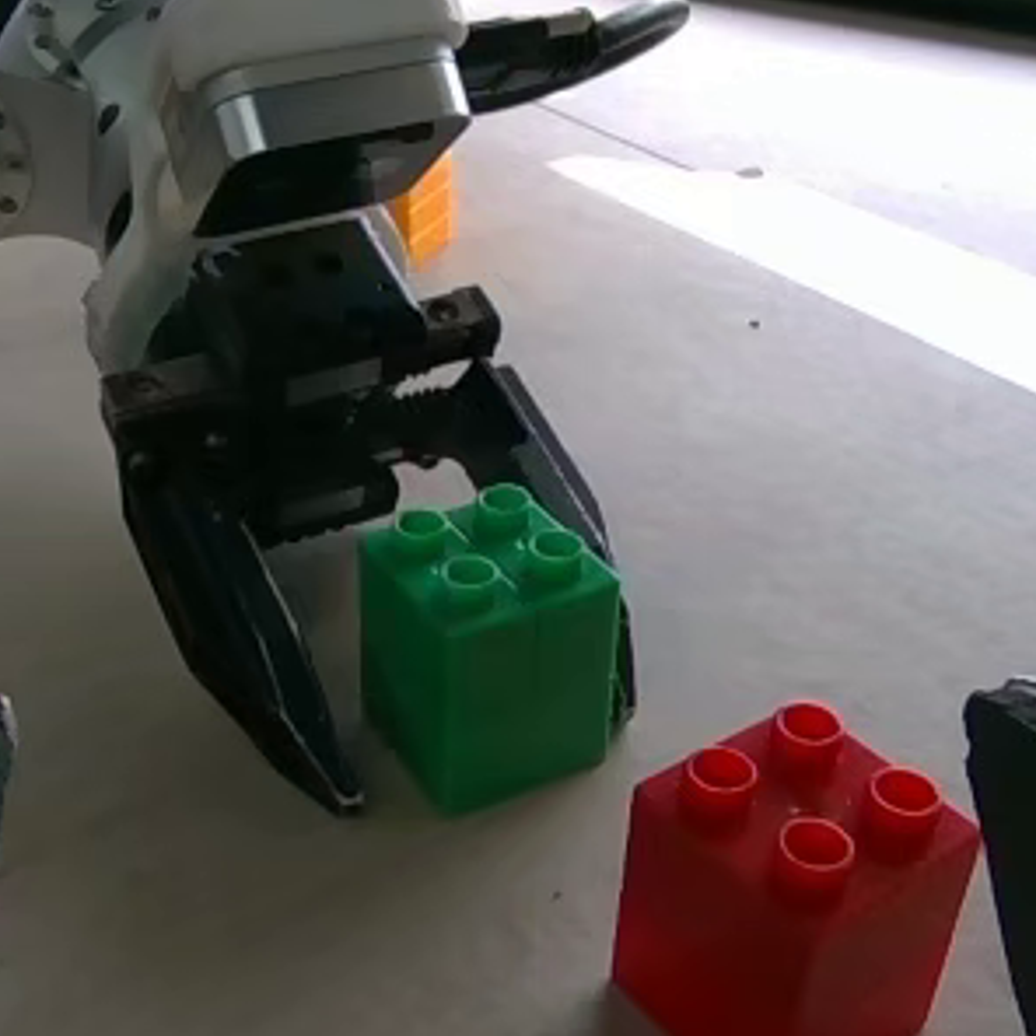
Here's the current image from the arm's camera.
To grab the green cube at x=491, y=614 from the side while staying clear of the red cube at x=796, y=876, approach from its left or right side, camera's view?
left
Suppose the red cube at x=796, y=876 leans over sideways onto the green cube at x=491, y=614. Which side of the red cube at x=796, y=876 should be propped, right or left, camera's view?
left
